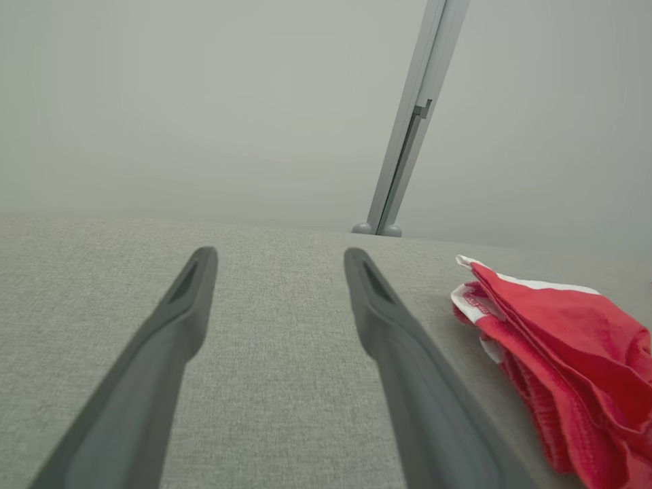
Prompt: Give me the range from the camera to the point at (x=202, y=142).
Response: 23.5 inches.

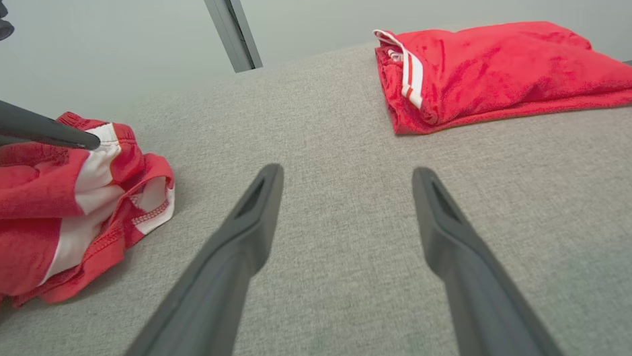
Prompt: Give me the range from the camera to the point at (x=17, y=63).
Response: 27.7 inches.

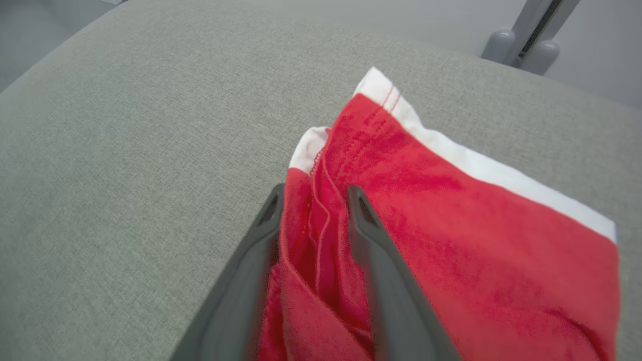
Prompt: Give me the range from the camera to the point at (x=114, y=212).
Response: 7.1 inches.

